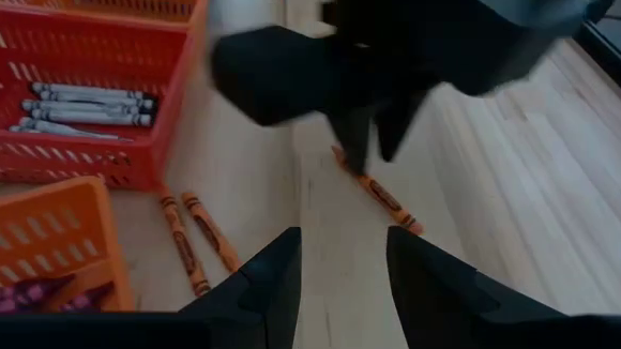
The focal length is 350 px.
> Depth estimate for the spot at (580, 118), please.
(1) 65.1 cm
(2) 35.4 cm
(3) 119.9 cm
2
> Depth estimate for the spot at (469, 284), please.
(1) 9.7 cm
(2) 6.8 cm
2
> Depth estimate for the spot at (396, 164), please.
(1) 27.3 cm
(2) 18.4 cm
1
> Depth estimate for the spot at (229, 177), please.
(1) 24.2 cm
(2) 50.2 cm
1
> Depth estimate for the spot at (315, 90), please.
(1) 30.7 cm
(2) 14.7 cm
2
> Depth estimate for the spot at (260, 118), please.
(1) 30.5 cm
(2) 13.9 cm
2
